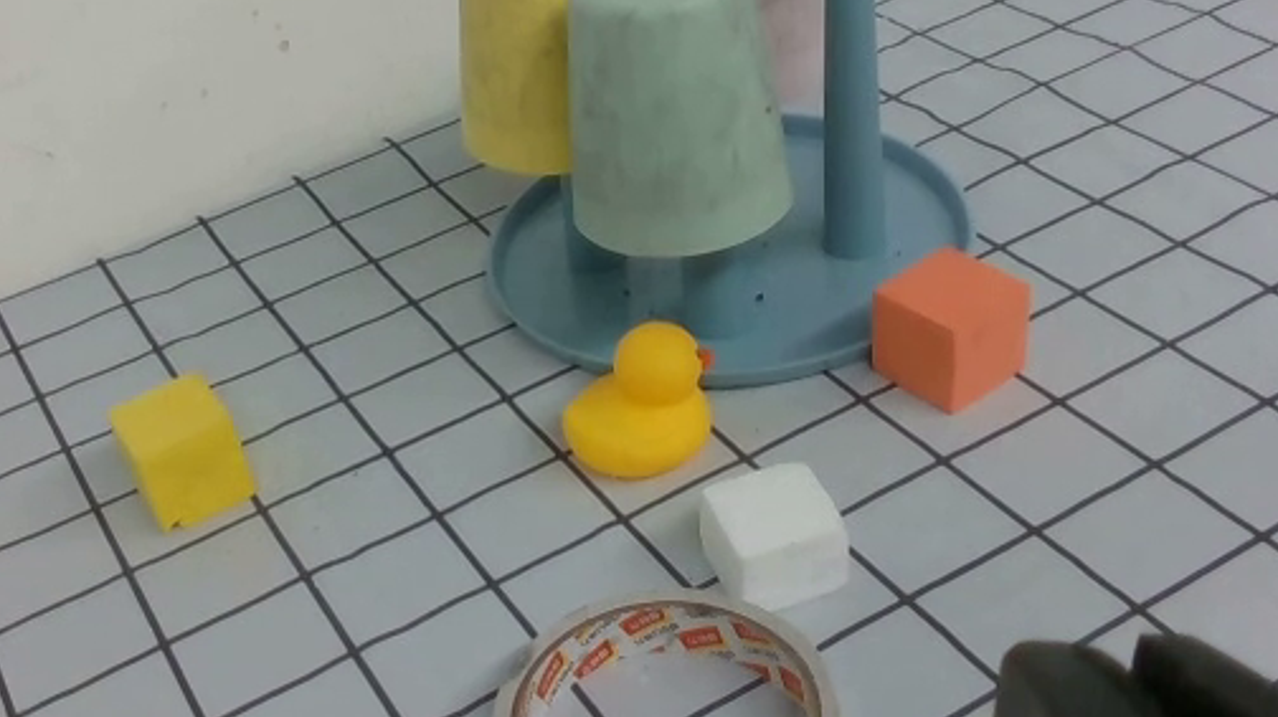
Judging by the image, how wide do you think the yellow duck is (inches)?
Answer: 2.1 inches
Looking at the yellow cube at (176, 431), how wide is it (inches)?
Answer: 1.4 inches
